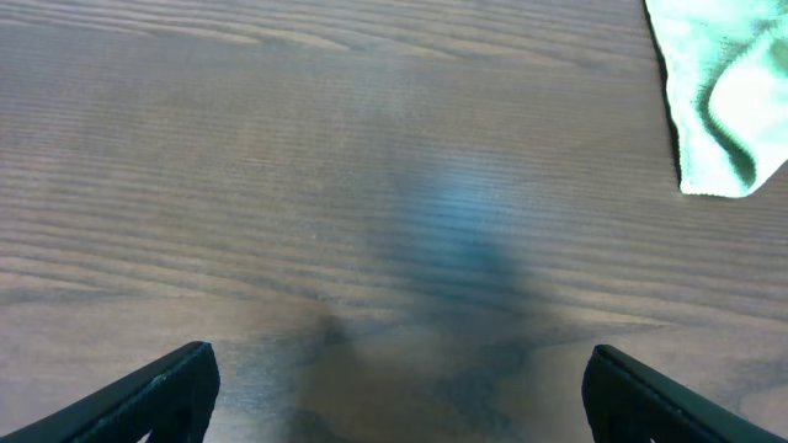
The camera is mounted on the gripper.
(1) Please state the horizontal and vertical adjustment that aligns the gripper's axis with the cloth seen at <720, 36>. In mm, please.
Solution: Right 246 millimetres; up 67 millimetres.
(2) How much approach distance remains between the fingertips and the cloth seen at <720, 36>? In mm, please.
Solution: 262 millimetres.
